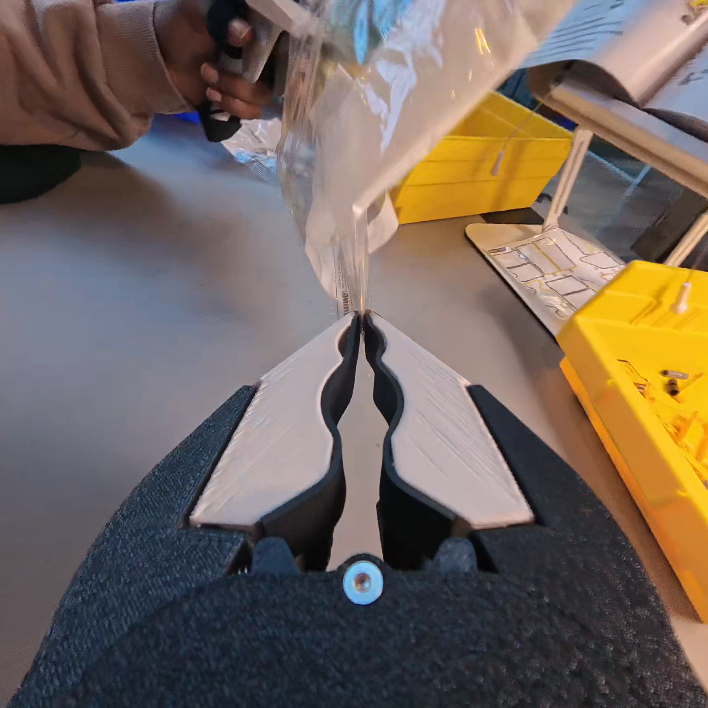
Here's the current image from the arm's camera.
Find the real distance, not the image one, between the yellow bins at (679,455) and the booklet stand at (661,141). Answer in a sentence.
The yellow bins at (679,455) and the booklet stand at (661,141) are 227 mm apart.
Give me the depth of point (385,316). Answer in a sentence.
Seen from the camera, point (385,316) lies at a depth of 309 mm.
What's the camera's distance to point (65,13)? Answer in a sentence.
Seen from the camera, point (65,13) lies at a depth of 289 mm.
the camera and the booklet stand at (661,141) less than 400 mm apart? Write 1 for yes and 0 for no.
1
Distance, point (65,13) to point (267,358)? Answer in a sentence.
In the real scene, point (65,13) and point (267,358) are separated by 320 mm, point to point.
